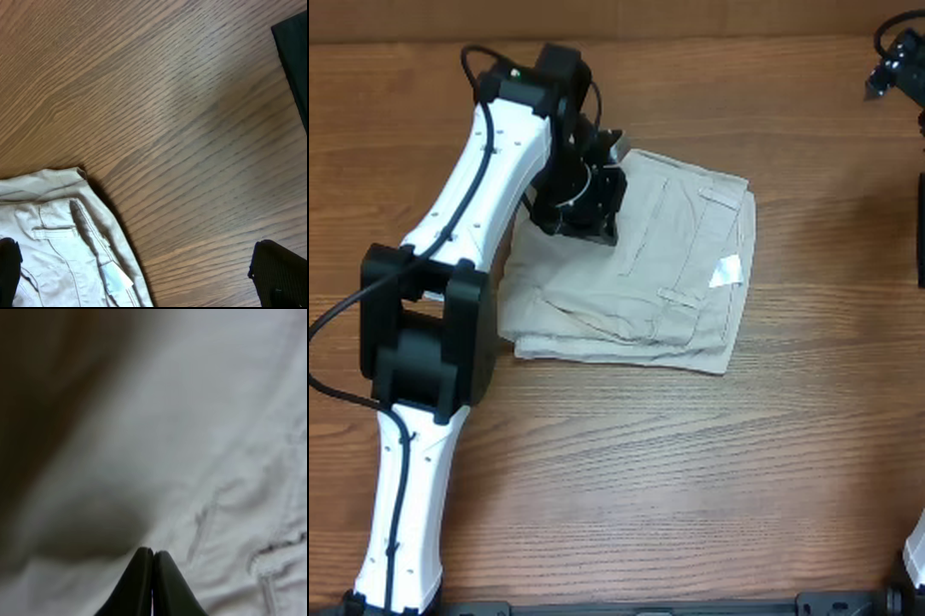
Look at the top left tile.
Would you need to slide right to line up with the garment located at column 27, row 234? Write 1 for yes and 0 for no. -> 0
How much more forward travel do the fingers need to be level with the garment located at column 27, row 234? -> 0.184 m or so.
